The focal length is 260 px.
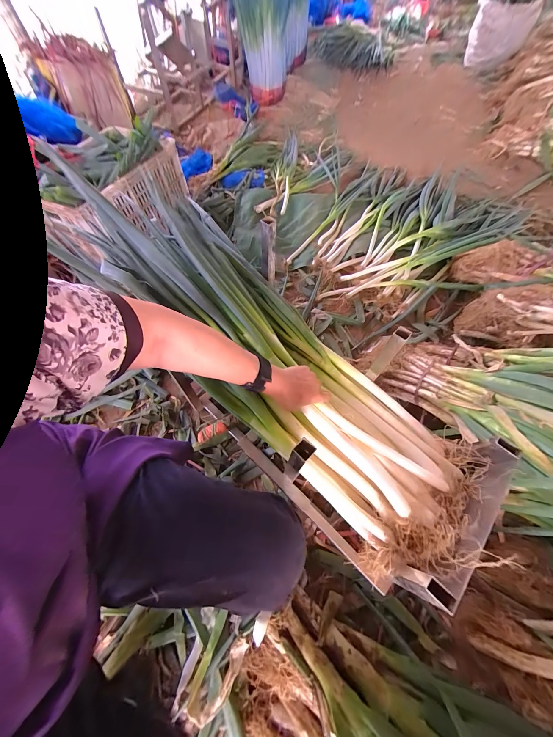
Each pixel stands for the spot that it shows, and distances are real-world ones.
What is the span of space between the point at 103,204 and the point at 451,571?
0.853m

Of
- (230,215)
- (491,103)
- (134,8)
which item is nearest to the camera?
(230,215)

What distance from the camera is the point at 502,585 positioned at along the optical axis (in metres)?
0.549

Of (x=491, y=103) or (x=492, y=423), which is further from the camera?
(x=491, y=103)

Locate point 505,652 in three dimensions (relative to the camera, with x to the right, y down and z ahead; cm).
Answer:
(39.9, 49.4, 44.6)

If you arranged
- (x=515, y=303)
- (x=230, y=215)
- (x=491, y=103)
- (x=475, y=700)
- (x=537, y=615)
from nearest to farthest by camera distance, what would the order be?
(x=475, y=700)
(x=537, y=615)
(x=515, y=303)
(x=230, y=215)
(x=491, y=103)

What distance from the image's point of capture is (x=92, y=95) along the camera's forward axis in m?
1.336

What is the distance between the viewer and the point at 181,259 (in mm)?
529

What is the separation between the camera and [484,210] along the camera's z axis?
1.217 m

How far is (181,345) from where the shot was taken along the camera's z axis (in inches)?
13.27

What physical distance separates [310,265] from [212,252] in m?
0.625

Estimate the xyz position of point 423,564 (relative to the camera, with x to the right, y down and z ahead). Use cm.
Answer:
(22.6, 30.1, 39.4)

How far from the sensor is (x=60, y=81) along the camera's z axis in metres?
1.279

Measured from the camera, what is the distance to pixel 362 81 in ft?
5.898

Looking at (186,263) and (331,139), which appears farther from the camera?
(331,139)

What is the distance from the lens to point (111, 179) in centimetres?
91.6

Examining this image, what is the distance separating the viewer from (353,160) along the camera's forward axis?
1453mm

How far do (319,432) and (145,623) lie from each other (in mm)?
570

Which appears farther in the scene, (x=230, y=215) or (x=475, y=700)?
(x=230, y=215)

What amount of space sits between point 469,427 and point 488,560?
35.5 cm

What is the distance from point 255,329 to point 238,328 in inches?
1.35

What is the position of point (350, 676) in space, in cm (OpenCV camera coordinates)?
(13.1, 54.4, 45.3)

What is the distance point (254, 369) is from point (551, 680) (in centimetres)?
69.8
